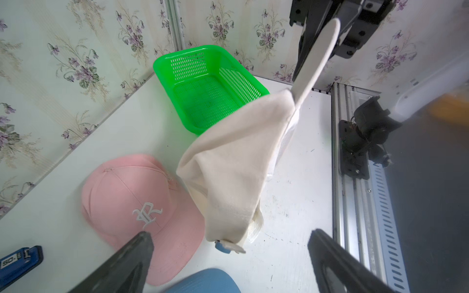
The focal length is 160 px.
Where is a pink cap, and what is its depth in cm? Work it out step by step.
Position in the image: (134, 199)
Opposite edges: (98, 167), (189, 259)
Apparent size = √((189 - 98)² + (259 - 167)²) = 129 px
Physical size ≈ 24.6 cm
Distance from the camera = focal length × physical size / apparent size = 160 × 24.6 / 129 = 30.5 cm
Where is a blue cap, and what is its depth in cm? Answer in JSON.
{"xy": [209, 281], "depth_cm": 30.0}
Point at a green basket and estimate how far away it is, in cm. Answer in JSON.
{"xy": [209, 86], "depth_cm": 64.4}
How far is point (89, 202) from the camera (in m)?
0.294
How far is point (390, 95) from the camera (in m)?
0.376
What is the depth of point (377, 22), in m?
0.184
